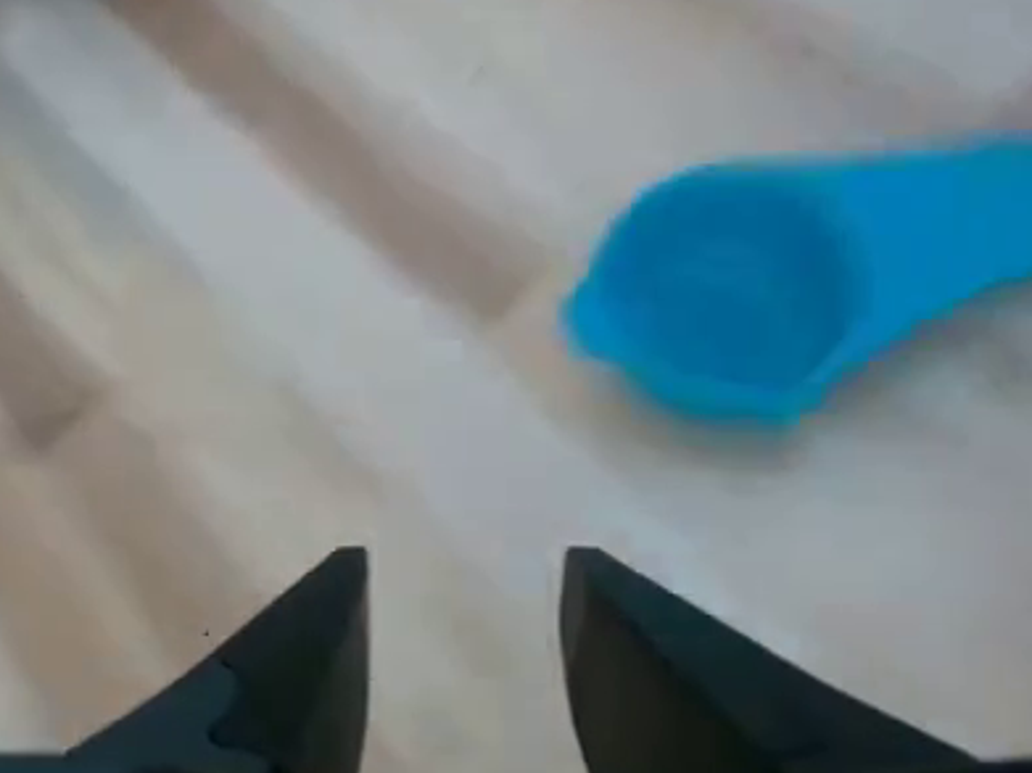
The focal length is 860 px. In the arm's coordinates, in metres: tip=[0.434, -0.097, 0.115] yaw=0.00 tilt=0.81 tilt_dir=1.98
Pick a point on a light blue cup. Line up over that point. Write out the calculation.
Light blue cup: pixel (777, 273)
Going straight down, the gripper lands at: (618, 678)
Offset right in the picture ≈ 0.049 m
Offset up in the picture ≈ 0.090 m
Picture right, in the arm's axes = (cos(yaw), sin(yaw)) = (cos(0.00), sin(0.00)) = (1.000, 0.000)
Picture up, in the arm's axes = (-sin(yaw), cos(yaw)) = (0.000, 1.000)
Move = offset right × picture right + offset up × picture up = 0.049 × (1.000, 0.000) + 0.090 × (0.000, 1.000) = (0.049, 0.090) m
Goal = tip + move = (0.434, -0.097) + (0.049, 0.090) = (0.483, -0.007) m
Distance to move = √(0.049² + 0.090²) = 0.102 m
Lined up before moving (within 0.02 m)? 0.102 ≥ 0.02, so no
